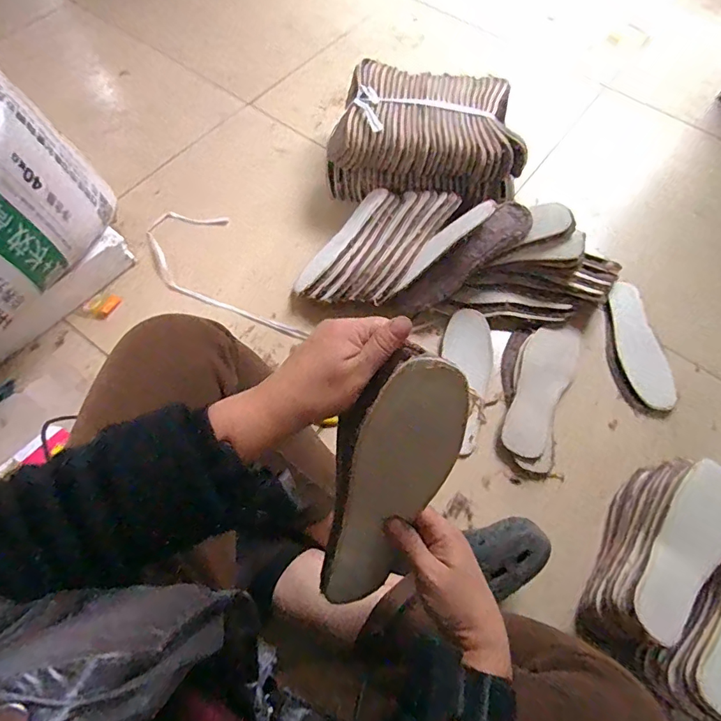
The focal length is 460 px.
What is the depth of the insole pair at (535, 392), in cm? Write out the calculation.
Edge pixels: (567, 327), (529, 474)
Real span ≈ 24.7 cm
Span in the image = √((567 - 529)² + (474 - 327)²) = 152 px
Depth = focal length · real span / span in the image = 460 · 24.7 / 152 = 74.8 cm
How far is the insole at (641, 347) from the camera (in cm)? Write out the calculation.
Edge pixels: (614, 283), (668, 412)
Real span ≈ 23.9 cm
Span in the image = √((668 - 614)² + (412 - 283)²) = 140 px
Depth = focal length · real span / span in the image = 460 · 23.9 / 140 = 78.5 cm
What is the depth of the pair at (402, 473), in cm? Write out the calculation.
Edge pixels: (450, 363), (321, 592)
Real span ≈ 21.0 cm
Span in the image = √((450 - 321)² + (592 - 363)²) = 263 px
Depth = focal length · real span / span in the image = 460 · 21.0 / 263 = 36.7 cm
